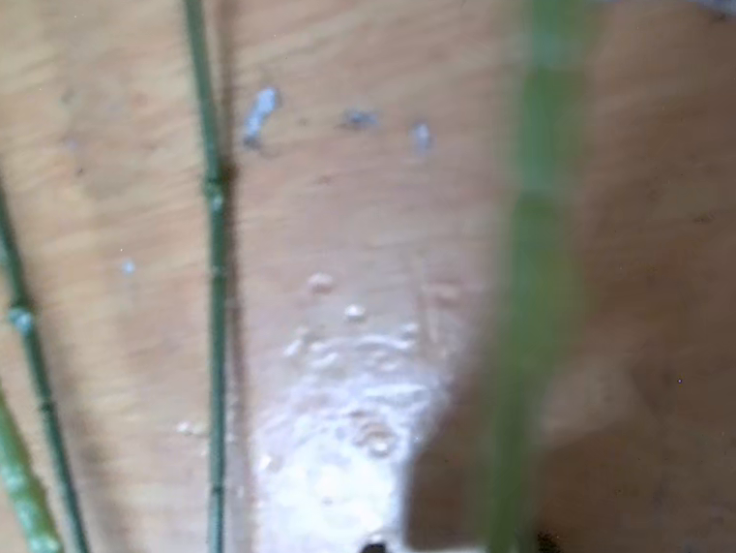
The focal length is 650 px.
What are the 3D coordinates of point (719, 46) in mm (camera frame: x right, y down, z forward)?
(39, -23, 65)

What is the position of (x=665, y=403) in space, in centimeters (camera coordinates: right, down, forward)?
(3.9, 1.5, 8.2)

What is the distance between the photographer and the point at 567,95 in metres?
0.07

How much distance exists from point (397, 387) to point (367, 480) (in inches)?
0.65

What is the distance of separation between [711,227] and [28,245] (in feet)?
0.34

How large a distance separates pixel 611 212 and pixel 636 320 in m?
0.01

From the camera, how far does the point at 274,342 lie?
0.331ft

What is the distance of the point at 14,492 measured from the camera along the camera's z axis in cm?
13.4

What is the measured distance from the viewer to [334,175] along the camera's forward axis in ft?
0.29

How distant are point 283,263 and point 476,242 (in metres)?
0.03

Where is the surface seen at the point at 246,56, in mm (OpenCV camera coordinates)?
(-16, -28, 86)

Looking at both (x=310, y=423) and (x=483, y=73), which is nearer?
(x=483, y=73)

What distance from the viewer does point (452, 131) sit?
0.08 metres

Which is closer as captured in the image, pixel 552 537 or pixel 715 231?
pixel 715 231

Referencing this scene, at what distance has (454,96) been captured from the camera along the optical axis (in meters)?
0.08

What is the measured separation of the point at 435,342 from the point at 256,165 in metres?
0.03

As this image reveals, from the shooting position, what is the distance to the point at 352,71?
0.08 metres

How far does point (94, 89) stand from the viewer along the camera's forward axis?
9.7 cm

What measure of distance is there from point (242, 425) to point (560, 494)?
0.05m

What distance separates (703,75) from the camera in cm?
6.7

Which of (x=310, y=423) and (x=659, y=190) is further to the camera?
(x=310, y=423)
